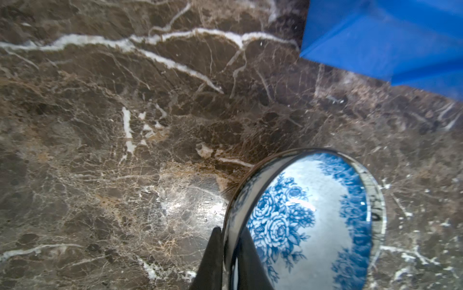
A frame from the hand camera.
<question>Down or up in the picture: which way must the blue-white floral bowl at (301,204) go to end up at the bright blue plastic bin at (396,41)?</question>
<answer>up</answer>
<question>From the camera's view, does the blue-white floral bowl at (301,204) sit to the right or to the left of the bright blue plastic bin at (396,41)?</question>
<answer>left</answer>
